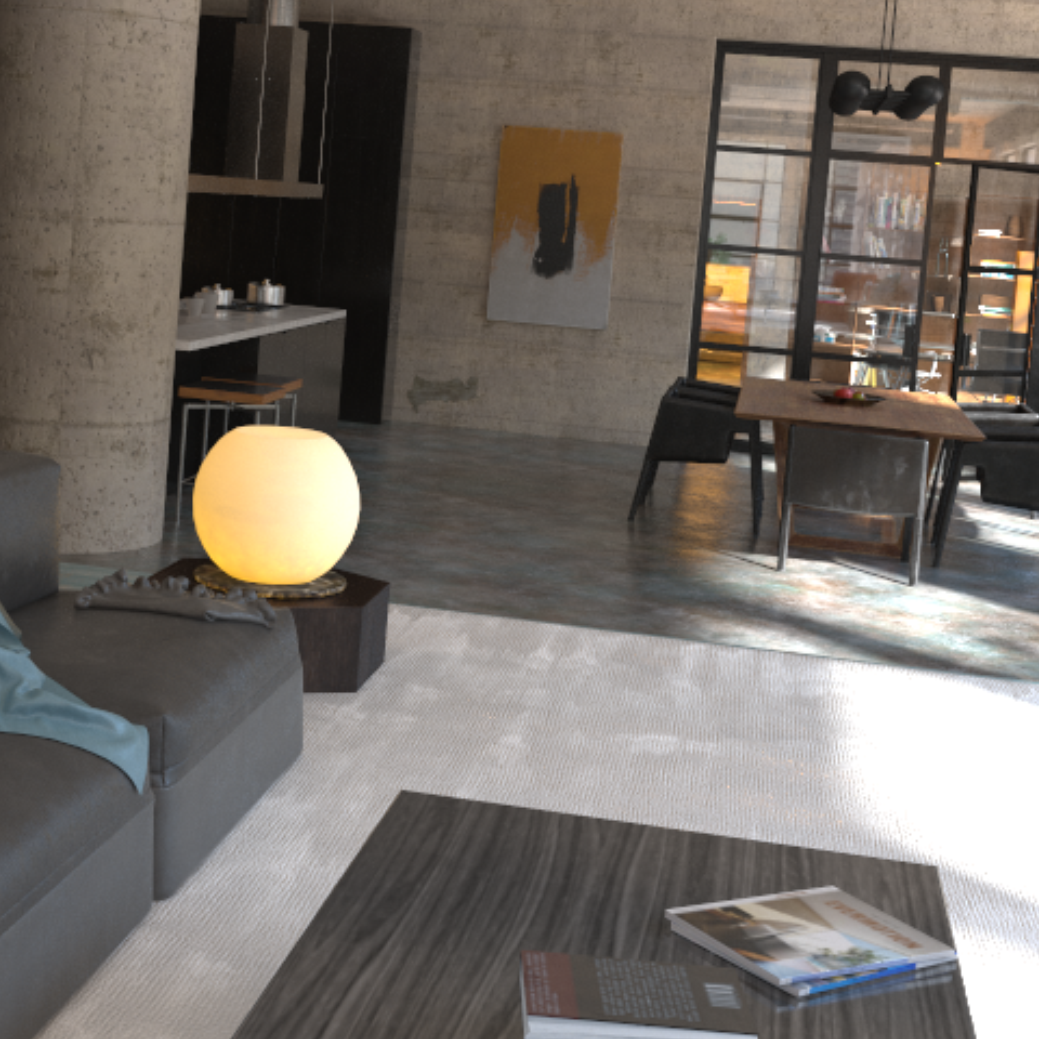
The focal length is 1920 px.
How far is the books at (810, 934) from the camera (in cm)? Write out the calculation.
Edges: (666, 911), (955, 961)
Actual size ≈ 41.8 cm
Size in the image = √((955 - 666)² + (961 - 911)²) = 293 px
Depth = focal length × actual size / size in the image = 1920 × 41.8 / 293 = 273.9 cm
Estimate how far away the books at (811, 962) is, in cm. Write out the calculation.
Edges: (674, 931), (956, 956)
Actual size ≈ 40.6 cm
Size in the image = √((956 - 674)² + (956 - 931)²) = 283 px
Depth = focal length × actual size / size in the image = 1920 × 40.6 / 283 = 275.4 cm
